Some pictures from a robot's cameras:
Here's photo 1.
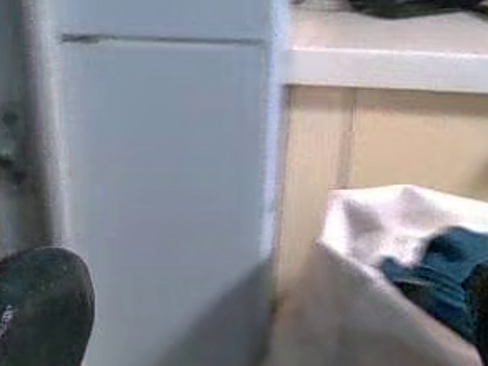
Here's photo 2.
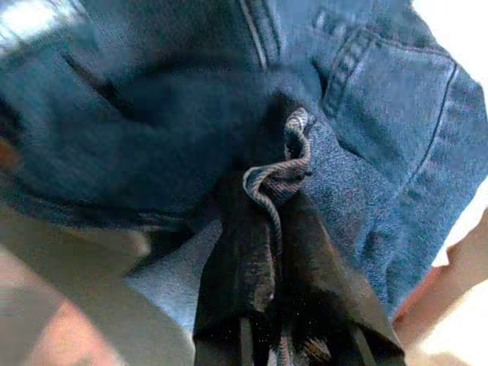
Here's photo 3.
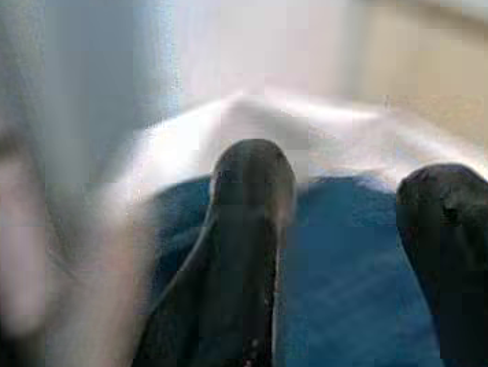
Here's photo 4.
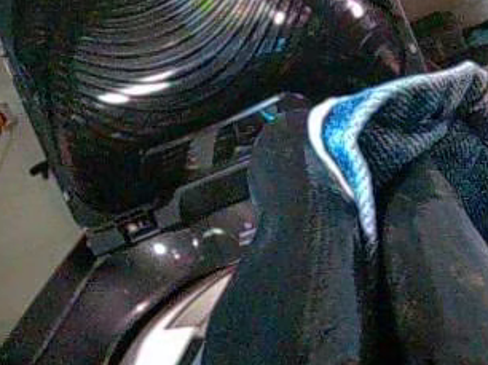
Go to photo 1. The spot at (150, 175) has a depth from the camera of 43.4cm.
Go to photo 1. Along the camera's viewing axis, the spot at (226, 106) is 41.1cm out.
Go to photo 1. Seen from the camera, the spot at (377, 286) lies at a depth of 37.1cm.
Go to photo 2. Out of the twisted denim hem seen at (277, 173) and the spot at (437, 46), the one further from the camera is the spot at (437, 46).
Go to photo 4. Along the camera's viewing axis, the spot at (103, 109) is 79.0cm out.
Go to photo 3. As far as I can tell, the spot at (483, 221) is 7.3cm from the camera.
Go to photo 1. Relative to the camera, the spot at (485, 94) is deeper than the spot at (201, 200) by 18.8cm.
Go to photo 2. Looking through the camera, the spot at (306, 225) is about 6.7cm away.
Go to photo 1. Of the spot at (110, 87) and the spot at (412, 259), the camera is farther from the spot at (412, 259).
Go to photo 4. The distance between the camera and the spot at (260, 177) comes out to 8.2cm.
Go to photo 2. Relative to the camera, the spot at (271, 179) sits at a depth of 7.4cm.
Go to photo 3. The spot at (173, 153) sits 31.1cm from the camera.
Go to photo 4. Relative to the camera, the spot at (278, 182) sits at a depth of 7.8cm.
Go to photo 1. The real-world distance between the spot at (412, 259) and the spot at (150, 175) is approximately 19.3cm.
